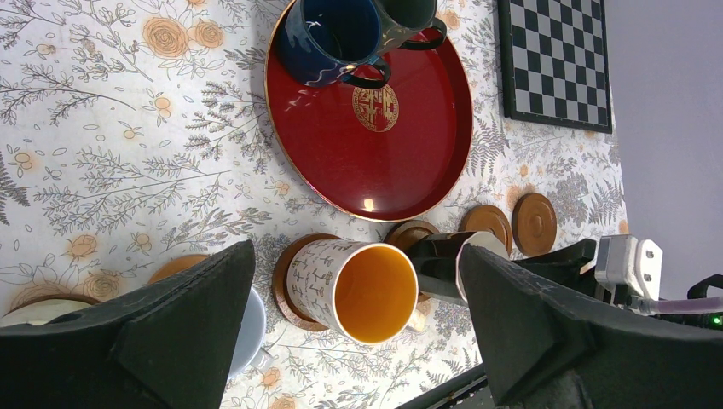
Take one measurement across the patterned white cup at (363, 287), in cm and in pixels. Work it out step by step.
Physical size: about 13.3 cm
Edges: (296, 253), (412, 313)
Apparent size = sqrt((412 - 296)^2 + (313 - 253)^2) = 131 px
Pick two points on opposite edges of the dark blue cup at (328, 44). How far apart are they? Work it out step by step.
Physical size: about 10.5 cm
Edges: (279, 44), (378, 44)
Apparent size = 378 - 279 = 99 px
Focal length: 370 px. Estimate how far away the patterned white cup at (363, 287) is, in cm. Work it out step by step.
Distance from the camera = focal length * physical size / apparent size = 370 * 13.3 / 131 = 37.6 cm
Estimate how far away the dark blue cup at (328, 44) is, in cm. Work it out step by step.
Distance from the camera = focal length * physical size / apparent size = 370 * 10.5 / 99 = 39.2 cm
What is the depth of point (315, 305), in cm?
32.6
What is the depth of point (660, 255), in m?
0.289
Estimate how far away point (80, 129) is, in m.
0.317
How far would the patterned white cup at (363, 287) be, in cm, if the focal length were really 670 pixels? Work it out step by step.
Distance from the camera = focal length * physical size / apparent size = 670 * 13.3 / 131 = 68.0 cm
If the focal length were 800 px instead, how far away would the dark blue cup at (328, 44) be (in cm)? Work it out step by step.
Distance from the camera = focal length * physical size / apparent size = 800 * 10.5 / 99 = 84.8 cm
